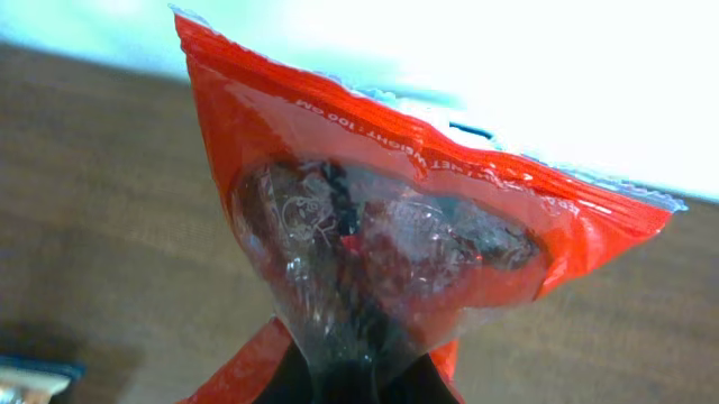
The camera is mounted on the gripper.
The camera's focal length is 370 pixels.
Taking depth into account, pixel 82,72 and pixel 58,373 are 267 mm apart.
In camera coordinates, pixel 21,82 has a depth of 341 mm.
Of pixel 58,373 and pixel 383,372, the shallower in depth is pixel 383,372.
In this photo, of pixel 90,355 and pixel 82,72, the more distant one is pixel 82,72.
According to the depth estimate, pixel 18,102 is 333 mm from the camera.
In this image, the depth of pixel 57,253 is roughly 283 mm.
